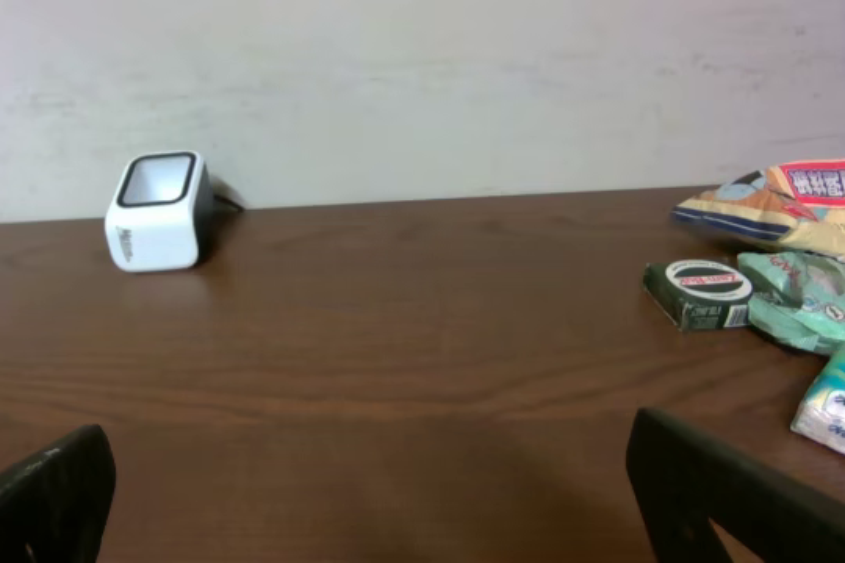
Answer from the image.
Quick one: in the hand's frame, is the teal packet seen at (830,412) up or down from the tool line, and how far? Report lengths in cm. For the arm to point straight at the teal packet seen at (830,412), its up/down shift in the tool frame is 11.0 cm down.
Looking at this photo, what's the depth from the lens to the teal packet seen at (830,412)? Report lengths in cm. 27.7 cm or so.
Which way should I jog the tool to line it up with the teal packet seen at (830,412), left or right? Right, that's it.
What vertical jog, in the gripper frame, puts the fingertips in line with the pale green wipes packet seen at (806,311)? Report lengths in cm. Move the gripper 8.9 cm down.
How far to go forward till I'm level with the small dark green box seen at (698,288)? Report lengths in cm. About 27.0 cm along the axis.
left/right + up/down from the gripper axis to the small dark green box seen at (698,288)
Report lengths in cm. The gripper should go 25.3 cm right and 9.2 cm down.
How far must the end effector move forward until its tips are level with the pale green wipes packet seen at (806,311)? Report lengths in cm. I'd say 22.8 cm.
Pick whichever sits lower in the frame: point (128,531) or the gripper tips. Point (128,531) is lower in the frame.
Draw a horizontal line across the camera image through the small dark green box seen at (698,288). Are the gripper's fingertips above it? No.
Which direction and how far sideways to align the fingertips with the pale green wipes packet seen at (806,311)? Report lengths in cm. 29.9 cm right.
